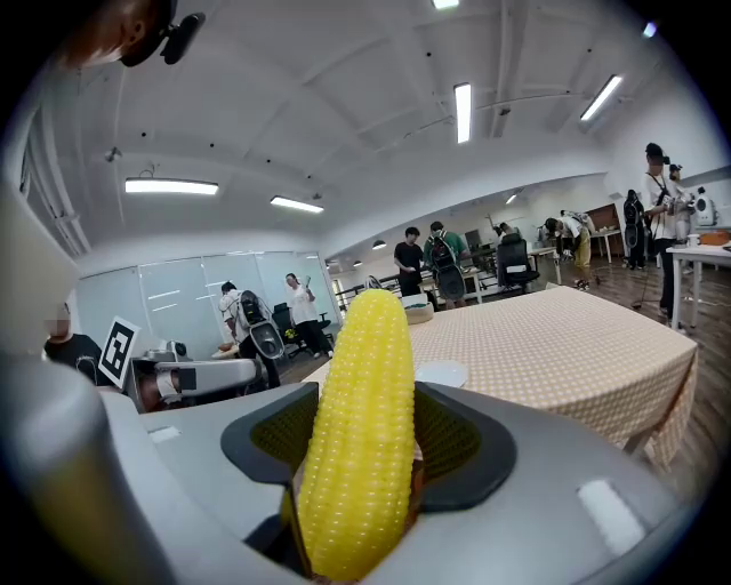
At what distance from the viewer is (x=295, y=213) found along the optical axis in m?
4.347

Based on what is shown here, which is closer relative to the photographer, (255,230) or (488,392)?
(488,392)

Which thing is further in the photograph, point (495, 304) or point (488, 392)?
point (495, 304)

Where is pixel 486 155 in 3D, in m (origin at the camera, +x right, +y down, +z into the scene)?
(2.572, -2.977, 2.621)

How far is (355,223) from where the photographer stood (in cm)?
444.9

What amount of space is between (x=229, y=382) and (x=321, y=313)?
180.34 inches

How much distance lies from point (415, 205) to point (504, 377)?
13.475 feet

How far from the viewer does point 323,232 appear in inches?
197.23

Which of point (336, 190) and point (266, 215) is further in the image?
point (336, 190)

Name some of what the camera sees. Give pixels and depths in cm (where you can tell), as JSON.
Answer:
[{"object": "plate", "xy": [441, 373], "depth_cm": 42.0}, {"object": "corn cob", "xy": [361, 429]}]

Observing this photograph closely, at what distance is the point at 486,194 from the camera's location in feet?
9.369

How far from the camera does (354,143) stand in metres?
2.715

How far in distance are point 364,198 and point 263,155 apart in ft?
8.466

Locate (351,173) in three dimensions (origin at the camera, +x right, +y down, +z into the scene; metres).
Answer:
(-0.328, -2.922, 3.601)

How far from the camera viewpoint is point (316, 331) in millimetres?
3208

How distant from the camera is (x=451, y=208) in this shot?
3.382 metres

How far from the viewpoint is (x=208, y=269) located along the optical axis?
7.904 feet

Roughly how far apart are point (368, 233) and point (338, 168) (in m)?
1.729
